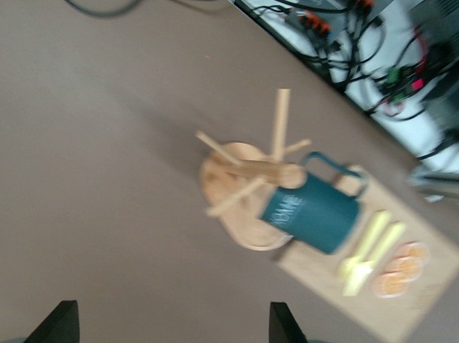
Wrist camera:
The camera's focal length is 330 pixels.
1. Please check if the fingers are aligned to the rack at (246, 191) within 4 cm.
no
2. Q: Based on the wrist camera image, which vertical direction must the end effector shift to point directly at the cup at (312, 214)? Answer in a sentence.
Shift up.
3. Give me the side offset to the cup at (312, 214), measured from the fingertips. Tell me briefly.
About 13.7 cm right.
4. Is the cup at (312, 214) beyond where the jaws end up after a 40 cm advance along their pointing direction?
no
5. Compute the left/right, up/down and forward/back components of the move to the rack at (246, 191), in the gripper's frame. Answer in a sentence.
It's 7.3 cm right, 5.1 cm up and 23.7 cm forward.
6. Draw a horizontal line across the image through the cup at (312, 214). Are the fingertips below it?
Yes.
